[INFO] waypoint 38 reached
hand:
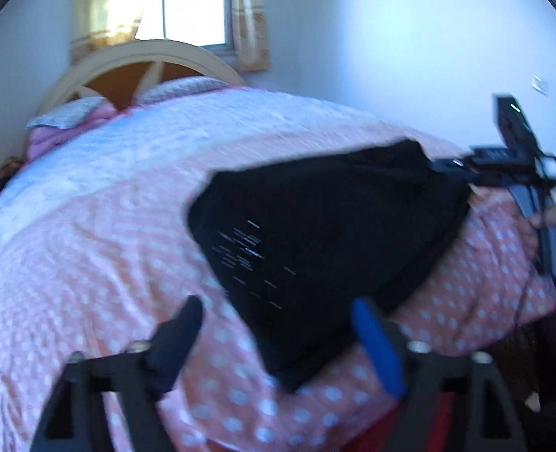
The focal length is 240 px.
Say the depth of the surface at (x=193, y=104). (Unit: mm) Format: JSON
{"value_mm": 972}
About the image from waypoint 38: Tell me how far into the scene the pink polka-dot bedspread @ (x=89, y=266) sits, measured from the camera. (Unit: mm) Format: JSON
{"value_mm": 194}
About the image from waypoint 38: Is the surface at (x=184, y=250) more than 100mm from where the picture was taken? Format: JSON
{"value": true}
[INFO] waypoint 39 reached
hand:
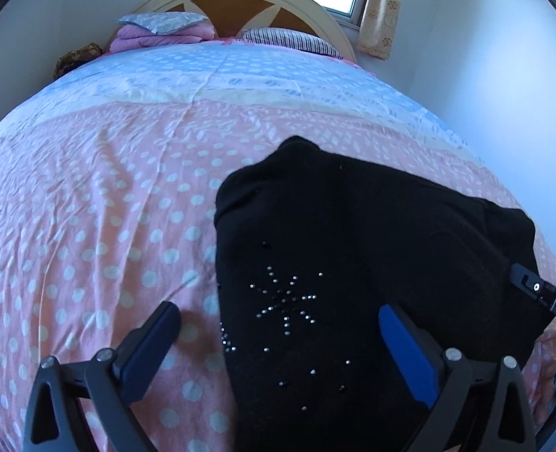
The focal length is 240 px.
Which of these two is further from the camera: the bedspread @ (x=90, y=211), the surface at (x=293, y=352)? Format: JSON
{"value": "bedspread @ (x=90, y=211)"}
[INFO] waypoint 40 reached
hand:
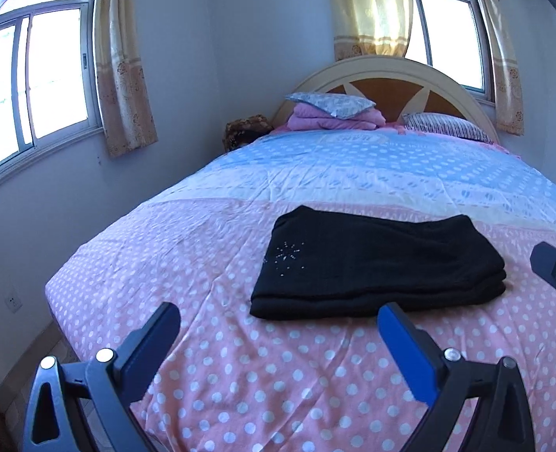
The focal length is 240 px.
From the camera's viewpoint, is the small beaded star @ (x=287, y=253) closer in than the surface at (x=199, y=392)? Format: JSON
{"value": false}
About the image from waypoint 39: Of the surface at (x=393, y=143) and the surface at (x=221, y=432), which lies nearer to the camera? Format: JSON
{"value": "surface at (x=221, y=432)"}
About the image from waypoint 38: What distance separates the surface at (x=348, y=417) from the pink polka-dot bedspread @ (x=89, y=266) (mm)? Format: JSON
{"value_mm": 271}
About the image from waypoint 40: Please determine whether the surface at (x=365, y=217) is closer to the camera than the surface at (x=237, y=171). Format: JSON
{"value": true}
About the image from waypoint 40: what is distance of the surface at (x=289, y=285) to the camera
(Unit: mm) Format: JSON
{"value_mm": 242}
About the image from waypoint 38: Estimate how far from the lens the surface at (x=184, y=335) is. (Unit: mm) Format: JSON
{"value_mm": 79}
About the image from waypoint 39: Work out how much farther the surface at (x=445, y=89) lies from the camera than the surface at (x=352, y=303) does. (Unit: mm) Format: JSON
{"value_mm": 1191}
